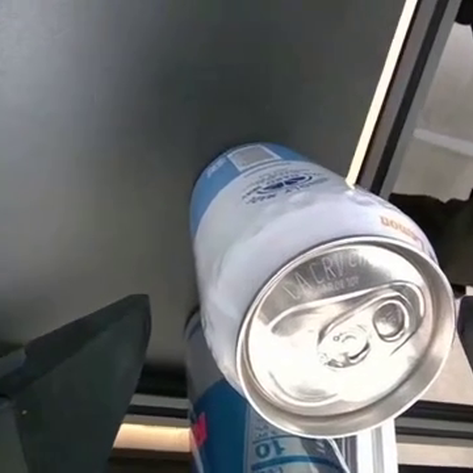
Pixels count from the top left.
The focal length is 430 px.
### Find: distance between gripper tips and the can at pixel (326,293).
1.3 cm

